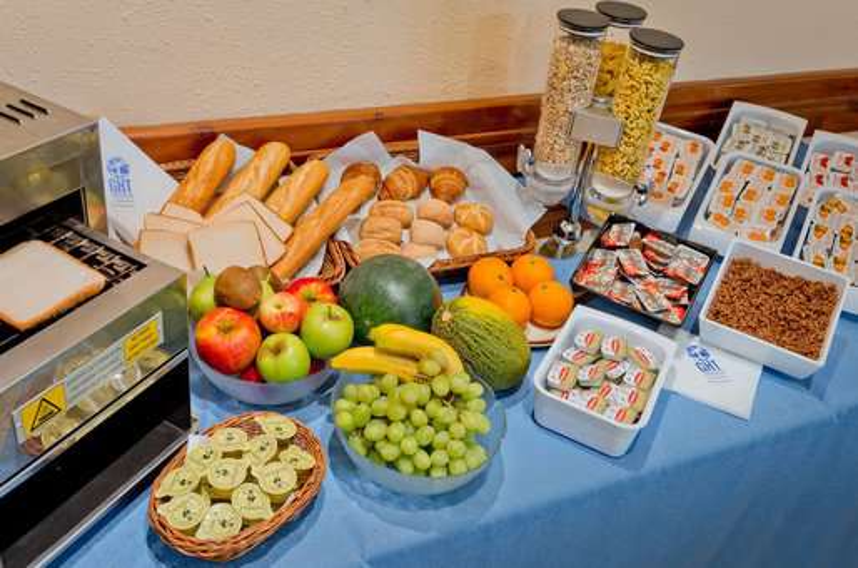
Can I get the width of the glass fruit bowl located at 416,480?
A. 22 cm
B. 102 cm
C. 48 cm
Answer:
A
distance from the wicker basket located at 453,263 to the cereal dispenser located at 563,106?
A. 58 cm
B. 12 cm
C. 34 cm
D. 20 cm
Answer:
C
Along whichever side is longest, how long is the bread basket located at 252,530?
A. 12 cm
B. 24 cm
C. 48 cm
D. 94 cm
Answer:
B
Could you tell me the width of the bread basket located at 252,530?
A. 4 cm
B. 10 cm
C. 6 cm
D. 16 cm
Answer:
D
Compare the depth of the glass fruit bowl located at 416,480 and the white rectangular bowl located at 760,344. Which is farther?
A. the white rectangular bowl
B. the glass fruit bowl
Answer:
A
